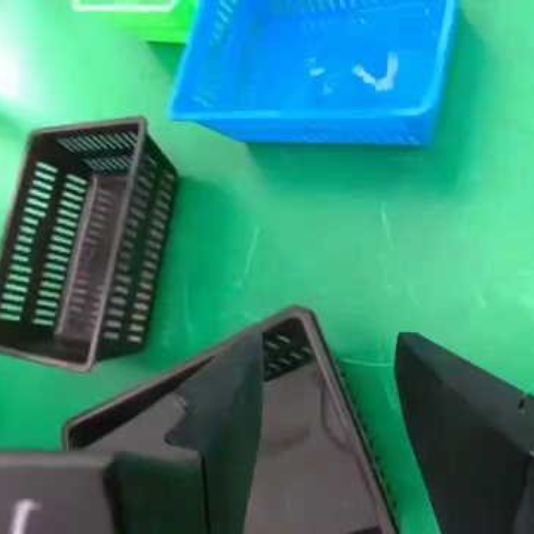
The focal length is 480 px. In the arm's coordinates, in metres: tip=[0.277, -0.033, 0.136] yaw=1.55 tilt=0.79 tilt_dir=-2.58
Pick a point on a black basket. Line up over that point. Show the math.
Black basket: at (67, 310)
Where the gripper would land: (450, 382)
Offset right in the image ≈ -0.264 m
Offset up in the image ≈ 0.056 m
Image right, in the arm's axes = (cos(yaw), sin(yaw)) = (cos(1.55), sin(1.55)) = (0.021, 1.000)
Image up, in the arm's axes = (-sin(yaw), cos(yaw)) = (-1.000, 0.021)
Move = offset right × image right + offset up × image up = -0.264 × (0.021, 1.000) + 0.056 × (-1.000, 0.021) = (-0.062, -0.263) m
New position = tip + move = (0.277, -0.033) + (-0.062, -0.263) = (0.215, -0.296) m
Distance to move = √((-0.062)² + (-0.263)²) = 0.270 m
Already lined up (within 0.02 m)? 0.270 ≥ 0.02, so no
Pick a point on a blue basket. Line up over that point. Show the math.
Blue basket: at (307, 71)
Where the gripper would land: (450, 382)
Offset right in the image ≈ -0.068 m
Offset up in the image ≈ 0.192 m
Image right, in the arm's axes = (cos(yaw), sin(yaw)) = (cos(1.55), sin(1.55)) = (0.021, 1.000)
Image up, in the arm's axes = (-sin(yaw), cos(yaw)) = (-1.000, 0.021)
Move = offset right × image right + offset up × image up = -0.068 × (0.021, 1.000) + 0.192 × (-1.000, 0.021) = (-0.193, -0.064) m
New position = tip + move = (0.277, -0.033) + (-0.193, -0.064) = (0.084, -0.097) m
Distance to move = √((-0.193)² + (-0.064)²) = 0.203 m
Already lined up (within 0.02 m)? 0.203 ≥ 0.02, so no
